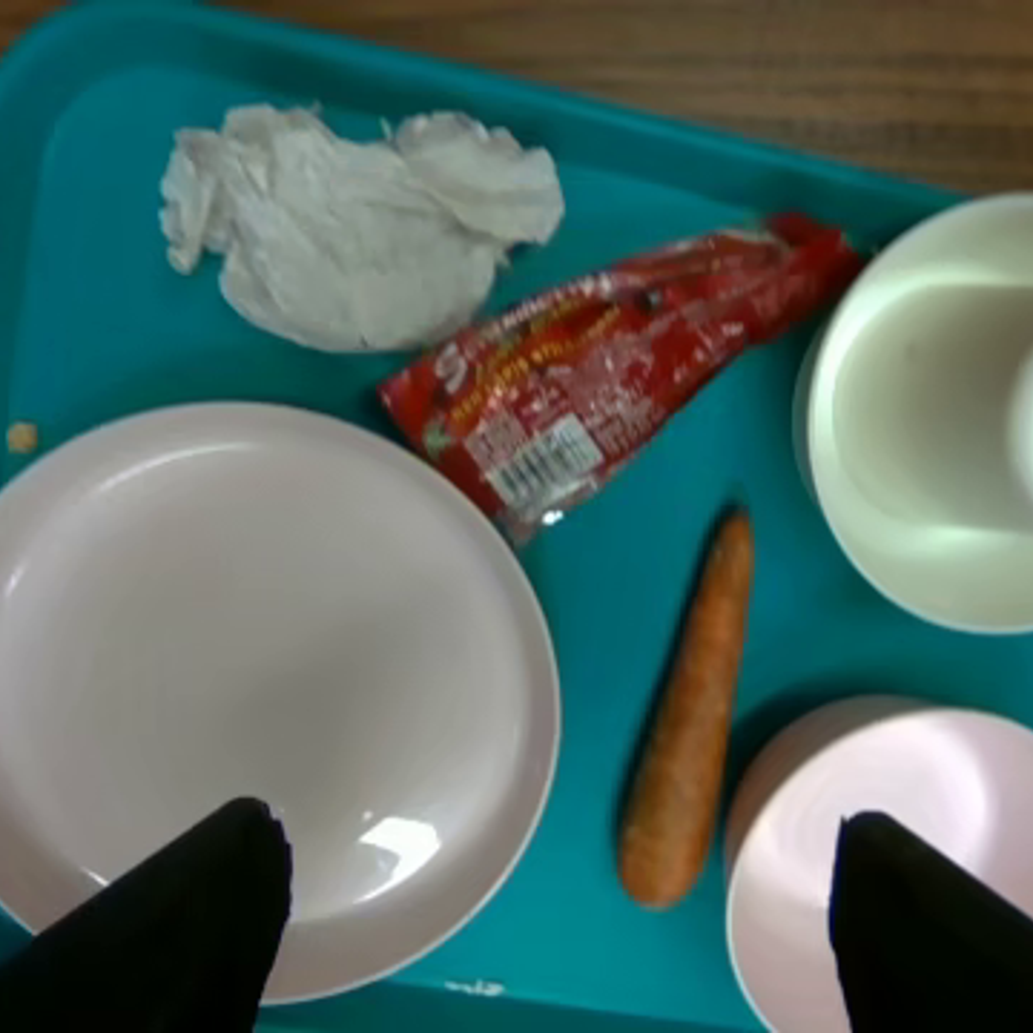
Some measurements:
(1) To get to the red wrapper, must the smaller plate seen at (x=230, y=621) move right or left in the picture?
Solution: right
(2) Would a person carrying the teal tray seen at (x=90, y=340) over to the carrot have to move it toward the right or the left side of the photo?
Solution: right
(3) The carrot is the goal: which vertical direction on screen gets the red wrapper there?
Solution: down
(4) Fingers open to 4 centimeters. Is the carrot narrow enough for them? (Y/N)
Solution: Y
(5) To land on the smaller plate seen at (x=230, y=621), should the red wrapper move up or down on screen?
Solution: down
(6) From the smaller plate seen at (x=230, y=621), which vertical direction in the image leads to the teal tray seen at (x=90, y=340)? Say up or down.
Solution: up
